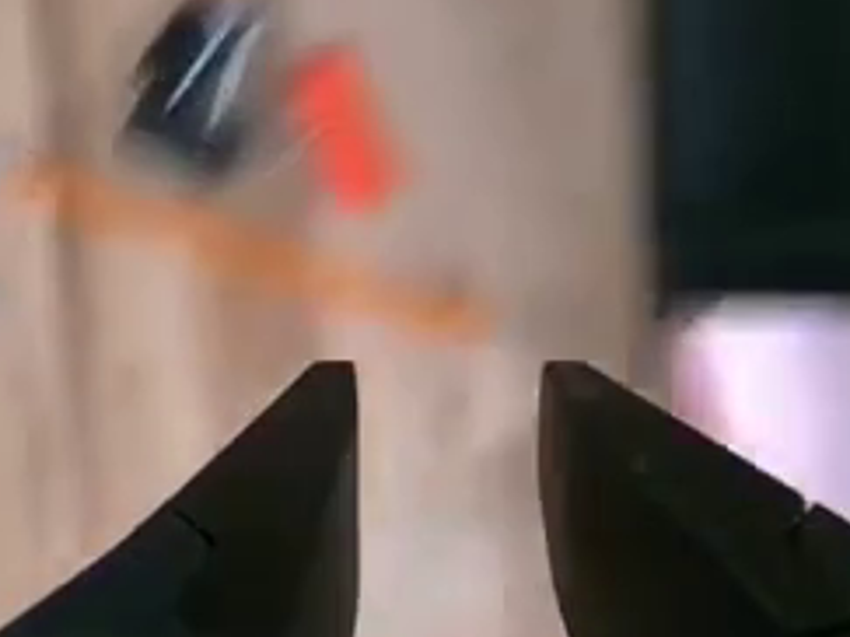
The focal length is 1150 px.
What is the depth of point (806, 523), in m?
0.073
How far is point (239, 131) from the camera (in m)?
0.347
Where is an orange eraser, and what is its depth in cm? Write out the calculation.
Pixel: (330, 96)
Opposite edges: (313, 55), (368, 206)
Apparent span = √((368 - 313)² + (206 - 55)²) = 161 px
Real span ≈ 4.9 cm
Distance = focal length × real span / apparent span = 1150 × 4.9 / 161 = 35.0 cm
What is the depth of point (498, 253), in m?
0.338
